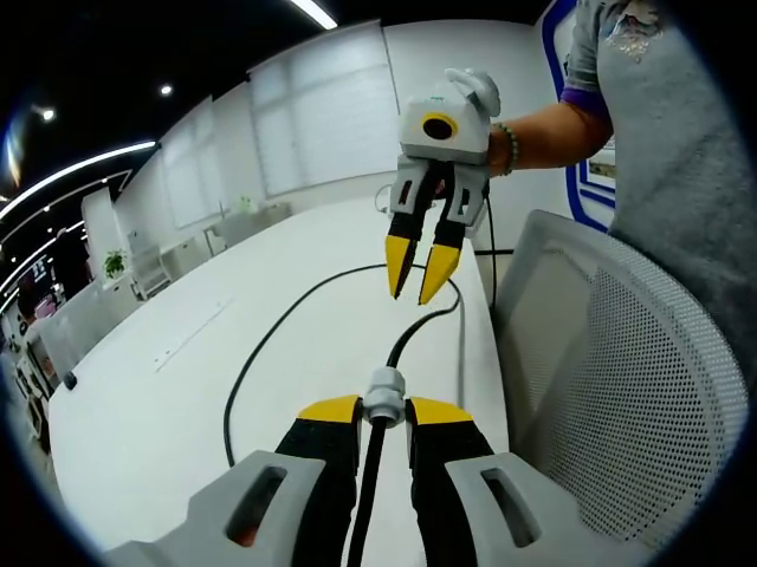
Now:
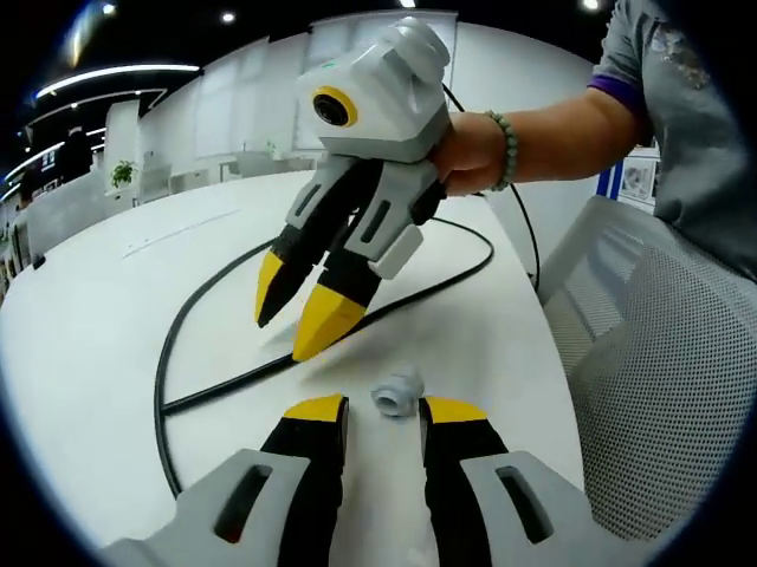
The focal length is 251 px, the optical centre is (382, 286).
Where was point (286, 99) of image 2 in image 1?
[246, 152]
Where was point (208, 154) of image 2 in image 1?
[189, 221]
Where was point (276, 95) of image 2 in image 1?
[235, 150]
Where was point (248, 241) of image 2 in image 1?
[251, 335]
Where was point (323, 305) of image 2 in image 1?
moved
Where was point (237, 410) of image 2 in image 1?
hidden
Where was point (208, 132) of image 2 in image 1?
[183, 202]
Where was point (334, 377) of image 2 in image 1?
hidden
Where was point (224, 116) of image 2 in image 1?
[192, 182]
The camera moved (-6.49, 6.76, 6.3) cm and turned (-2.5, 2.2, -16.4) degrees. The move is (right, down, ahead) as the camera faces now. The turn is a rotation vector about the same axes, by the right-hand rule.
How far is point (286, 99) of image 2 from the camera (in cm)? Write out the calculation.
Match in image 1: (246, 152)
Lens distortion: too large to triangulate
Estimated depth ≈ 213.7 cm
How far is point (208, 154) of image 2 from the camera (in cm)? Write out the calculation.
Match in image 1: (189, 221)
Lens distortion: too large to triangulate
Estimated depth ≈ 278.4 cm
